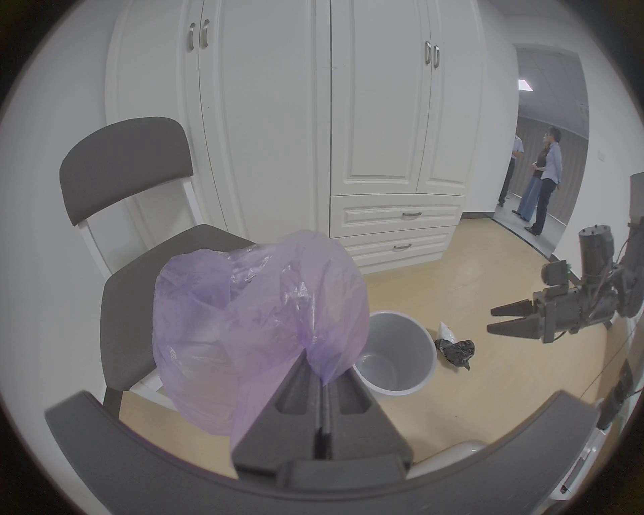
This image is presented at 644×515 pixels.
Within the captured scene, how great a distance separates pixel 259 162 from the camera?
1.644 ft

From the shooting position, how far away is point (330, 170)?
56.7cm

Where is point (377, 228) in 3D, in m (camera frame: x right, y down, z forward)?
(0.258, -0.133, 0.757)

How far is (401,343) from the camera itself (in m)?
0.477

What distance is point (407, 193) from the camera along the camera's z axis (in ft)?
2.234

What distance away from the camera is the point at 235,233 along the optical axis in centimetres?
62.6

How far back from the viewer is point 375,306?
76.2cm

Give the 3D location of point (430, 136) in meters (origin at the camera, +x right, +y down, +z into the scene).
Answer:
(0.448, -0.495, 0.542)

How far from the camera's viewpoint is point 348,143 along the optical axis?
1.706 feet

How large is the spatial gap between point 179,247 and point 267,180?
0.344m

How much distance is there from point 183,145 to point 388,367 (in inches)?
38.21

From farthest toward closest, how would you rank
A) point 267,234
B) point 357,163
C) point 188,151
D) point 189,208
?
point 267,234, point 357,163, point 189,208, point 188,151

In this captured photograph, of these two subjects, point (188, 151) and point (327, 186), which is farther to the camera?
point (327, 186)

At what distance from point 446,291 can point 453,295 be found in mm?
46

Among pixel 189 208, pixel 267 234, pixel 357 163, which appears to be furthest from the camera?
pixel 267 234

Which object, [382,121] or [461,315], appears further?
[461,315]

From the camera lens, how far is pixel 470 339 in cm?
57.1

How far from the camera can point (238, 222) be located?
1.981 ft

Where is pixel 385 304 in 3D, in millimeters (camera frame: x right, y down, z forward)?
(302, 216, 767)

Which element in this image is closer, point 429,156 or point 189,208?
point 189,208

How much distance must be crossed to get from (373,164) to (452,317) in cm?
76.6

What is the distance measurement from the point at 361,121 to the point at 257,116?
33.6 centimetres

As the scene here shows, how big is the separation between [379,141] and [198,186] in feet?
2.133
